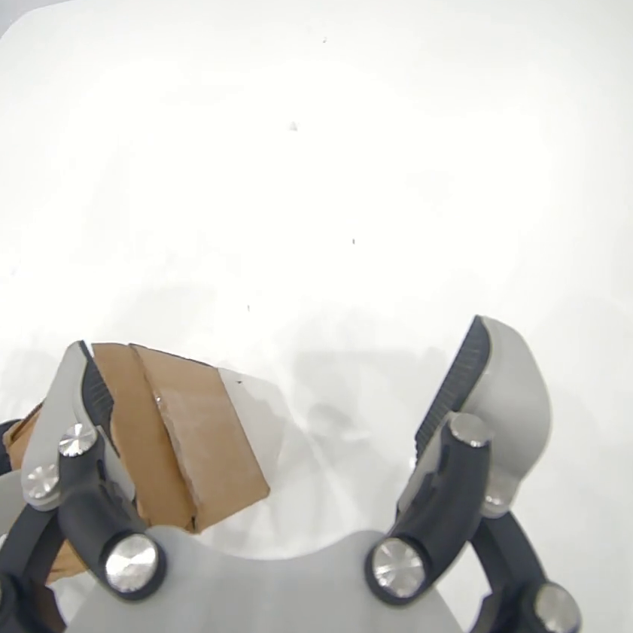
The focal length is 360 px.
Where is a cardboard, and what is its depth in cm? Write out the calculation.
Location: (181, 441)
Endpoints: (137, 345), (214, 523)
Size in pixels = √((214 − 137)² + (523 − 345)²) = 194 px
Physical size ≈ 7.9 cm
Depth = focal length × physical size ÷ size in pixels = 360 × 7.9 ÷ 194 = 14.7 cm
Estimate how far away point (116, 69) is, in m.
0.36
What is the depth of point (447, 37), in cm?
23.8
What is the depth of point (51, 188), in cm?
33.9
